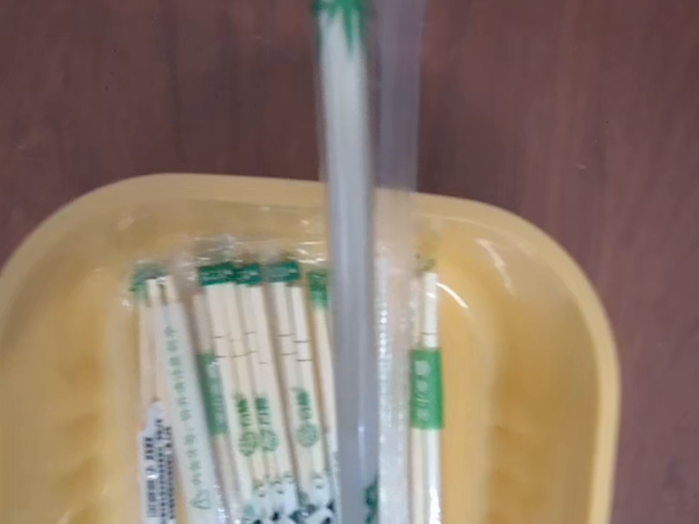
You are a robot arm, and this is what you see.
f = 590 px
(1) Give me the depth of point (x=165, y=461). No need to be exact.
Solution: 0.20 m
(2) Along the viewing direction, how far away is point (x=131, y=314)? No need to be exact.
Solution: 0.20 m
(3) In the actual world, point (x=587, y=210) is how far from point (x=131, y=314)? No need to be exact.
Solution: 0.17 m
